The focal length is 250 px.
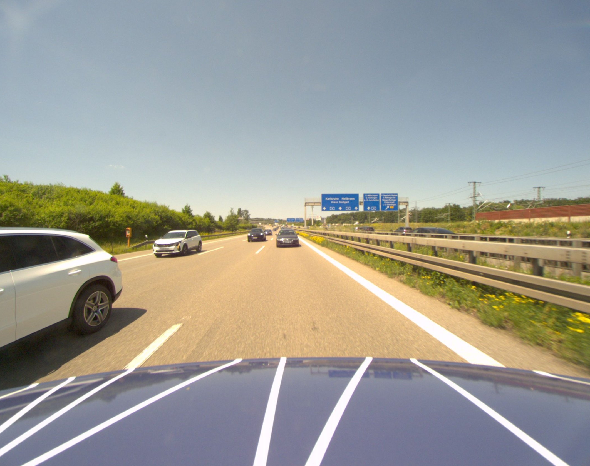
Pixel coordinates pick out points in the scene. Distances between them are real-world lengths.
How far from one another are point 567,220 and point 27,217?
6052 cm

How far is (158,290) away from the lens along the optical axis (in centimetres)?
705

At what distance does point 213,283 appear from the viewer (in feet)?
25.8

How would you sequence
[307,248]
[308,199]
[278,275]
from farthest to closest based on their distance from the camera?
[308,199] → [307,248] → [278,275]

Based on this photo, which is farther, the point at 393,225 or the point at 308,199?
the point at 393,225

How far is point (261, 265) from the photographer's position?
1114 centimetres

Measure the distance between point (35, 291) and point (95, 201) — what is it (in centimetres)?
3728

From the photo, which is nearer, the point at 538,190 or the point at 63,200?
the point at 63,200

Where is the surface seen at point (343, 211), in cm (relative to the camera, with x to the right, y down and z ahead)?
(1143, -517, 6049)

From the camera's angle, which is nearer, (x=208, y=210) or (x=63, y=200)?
(x=63, y=200)

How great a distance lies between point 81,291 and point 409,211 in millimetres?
65652

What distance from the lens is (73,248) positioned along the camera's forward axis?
12.3 feet

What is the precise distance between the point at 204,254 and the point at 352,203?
48807 millimetres

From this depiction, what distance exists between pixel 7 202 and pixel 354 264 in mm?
27107

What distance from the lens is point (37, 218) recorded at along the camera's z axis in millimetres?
21807

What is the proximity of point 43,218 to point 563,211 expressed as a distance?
60.4m

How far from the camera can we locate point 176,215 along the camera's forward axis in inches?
1889

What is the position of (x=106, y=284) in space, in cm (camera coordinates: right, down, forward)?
(-314, 86, 408)

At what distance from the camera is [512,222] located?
40683 millimetres

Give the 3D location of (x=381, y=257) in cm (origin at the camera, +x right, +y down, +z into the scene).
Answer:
(308, 87, 919)

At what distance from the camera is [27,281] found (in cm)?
294

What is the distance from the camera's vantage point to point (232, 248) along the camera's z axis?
22083 millimetres

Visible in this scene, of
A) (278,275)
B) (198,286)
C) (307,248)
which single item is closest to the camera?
(198,286)
